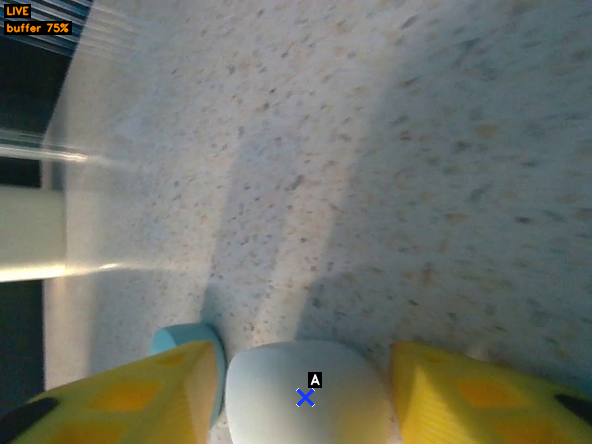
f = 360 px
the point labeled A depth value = 0.09 metres.
